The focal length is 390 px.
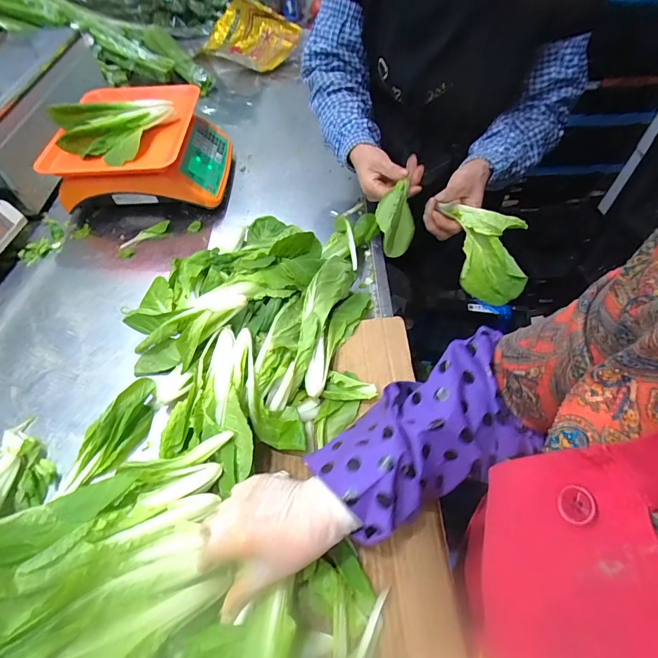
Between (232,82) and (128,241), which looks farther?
(232,82)

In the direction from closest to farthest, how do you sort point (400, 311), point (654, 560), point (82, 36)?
point (654, 560) → point (82, 36) → point (400, 311)

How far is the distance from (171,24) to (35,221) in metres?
0.814

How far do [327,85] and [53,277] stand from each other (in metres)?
0.552

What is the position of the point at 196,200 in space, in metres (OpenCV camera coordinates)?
(-0.235, -0.228, 0.696)

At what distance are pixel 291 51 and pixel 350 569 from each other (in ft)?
3.953

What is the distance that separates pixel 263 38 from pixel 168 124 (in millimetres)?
617

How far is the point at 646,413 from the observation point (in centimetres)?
20.2

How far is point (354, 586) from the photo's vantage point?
1.216 ft

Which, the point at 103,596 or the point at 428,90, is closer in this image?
the point at 103,596

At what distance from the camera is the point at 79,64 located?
0.878 meters

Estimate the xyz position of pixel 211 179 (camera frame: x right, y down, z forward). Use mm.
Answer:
(-217, -276, 726)

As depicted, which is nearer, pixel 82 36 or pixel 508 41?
pixel 508 41

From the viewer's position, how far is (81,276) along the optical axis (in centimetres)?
65.0

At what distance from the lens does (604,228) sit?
1063 millimetres

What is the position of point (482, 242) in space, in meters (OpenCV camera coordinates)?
(0.191, -0.107, 0.488)

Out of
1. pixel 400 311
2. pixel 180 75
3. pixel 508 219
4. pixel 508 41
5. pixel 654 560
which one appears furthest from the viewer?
pixel 400 311

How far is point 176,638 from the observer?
337 millimetres

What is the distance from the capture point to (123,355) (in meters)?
0.560

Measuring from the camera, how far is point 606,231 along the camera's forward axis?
105.5 centimetres

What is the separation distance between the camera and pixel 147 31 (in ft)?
3.611

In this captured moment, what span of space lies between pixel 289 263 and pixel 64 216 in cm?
47.5

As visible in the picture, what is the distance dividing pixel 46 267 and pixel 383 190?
0.574 m
